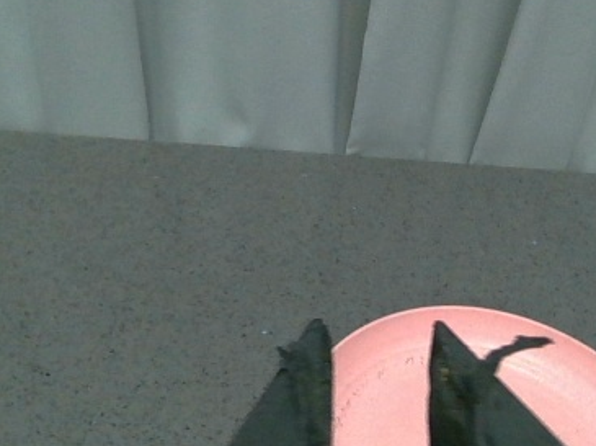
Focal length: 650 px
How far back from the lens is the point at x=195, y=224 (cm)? 55.0 centimeters
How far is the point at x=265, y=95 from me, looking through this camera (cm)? 62.3 centimeters
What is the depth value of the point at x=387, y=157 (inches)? 25.9 inches
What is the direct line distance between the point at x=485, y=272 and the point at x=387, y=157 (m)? 0.181 meters
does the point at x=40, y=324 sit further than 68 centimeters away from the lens Nope
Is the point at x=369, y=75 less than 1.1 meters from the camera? Yep
